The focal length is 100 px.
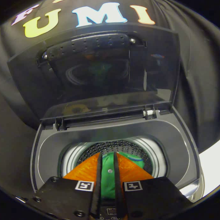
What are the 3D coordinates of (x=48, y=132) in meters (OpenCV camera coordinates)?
(-0.151, 0.063, 0.215)

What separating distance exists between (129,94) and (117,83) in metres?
0.036

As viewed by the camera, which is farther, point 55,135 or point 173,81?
point 55,135

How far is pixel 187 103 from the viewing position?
0.611m

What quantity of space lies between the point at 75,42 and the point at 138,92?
6.14 inches

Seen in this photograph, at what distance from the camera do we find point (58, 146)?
217 mm

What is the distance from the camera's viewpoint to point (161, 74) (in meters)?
0.170

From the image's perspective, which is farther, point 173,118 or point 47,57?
point 173,118

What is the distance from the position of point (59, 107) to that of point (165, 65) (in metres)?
0.236

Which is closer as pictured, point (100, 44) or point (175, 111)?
point (100, 44)

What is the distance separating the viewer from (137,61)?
15.2 cm

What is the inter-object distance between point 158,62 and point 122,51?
0.071m

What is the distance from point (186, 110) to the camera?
0.635 meters

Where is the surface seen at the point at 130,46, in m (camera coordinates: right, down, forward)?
(0.031, -0.114, 0.131)

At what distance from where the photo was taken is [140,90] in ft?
0.639

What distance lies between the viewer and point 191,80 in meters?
0.519

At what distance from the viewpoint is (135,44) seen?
128mm
